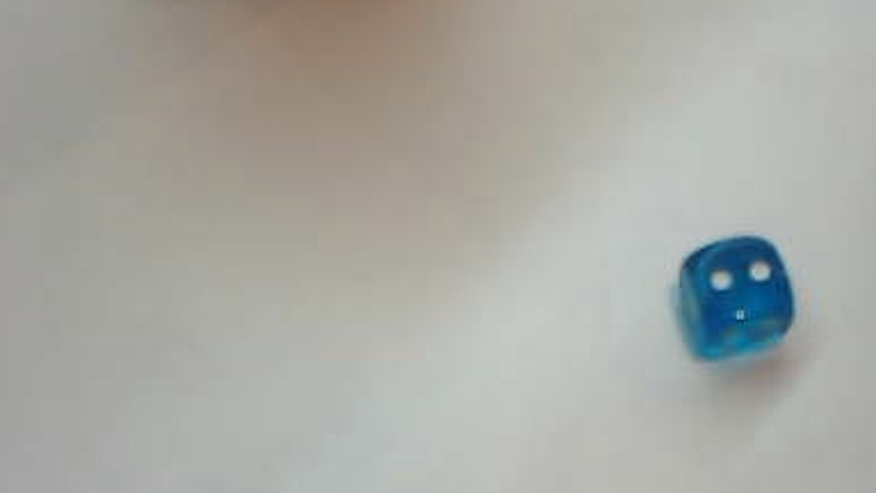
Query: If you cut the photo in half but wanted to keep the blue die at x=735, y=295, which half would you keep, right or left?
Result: right
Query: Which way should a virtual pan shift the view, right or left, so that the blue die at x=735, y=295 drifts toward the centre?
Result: right
